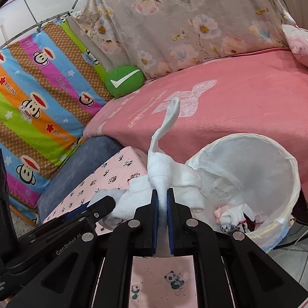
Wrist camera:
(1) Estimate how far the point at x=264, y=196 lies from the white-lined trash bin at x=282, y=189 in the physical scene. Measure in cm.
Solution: 11.3 centimeters
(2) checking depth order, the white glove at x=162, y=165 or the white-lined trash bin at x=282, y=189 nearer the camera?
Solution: the white glove
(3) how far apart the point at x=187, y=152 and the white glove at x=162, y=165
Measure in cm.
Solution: 35.0 centimeters
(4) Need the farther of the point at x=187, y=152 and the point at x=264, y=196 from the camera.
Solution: the point at x=187, y=152
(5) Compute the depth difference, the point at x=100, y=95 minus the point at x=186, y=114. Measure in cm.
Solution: 76.4 centimeters
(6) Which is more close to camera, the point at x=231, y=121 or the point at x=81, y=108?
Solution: the point at x=231, y=121
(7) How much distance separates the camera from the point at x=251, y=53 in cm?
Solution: 56.8 centimeters
